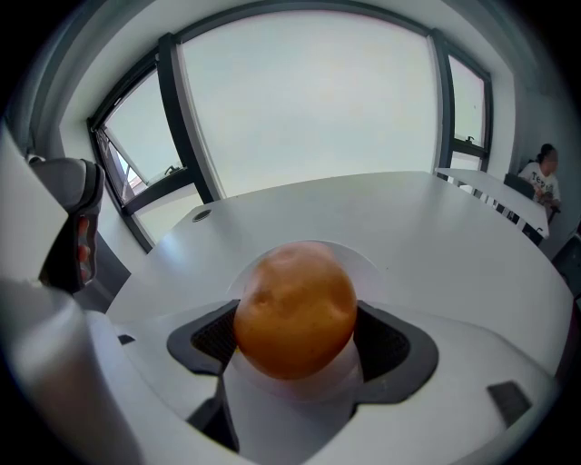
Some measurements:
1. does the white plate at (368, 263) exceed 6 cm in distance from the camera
Yes
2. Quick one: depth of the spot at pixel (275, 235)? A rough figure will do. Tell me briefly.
It's 22 cm away.
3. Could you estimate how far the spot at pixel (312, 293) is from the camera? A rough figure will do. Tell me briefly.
Around 6 cm.
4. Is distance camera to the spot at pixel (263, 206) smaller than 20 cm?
No
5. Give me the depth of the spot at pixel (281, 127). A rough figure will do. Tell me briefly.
The camera is 59 cm from the spot at pixel (281, 127).
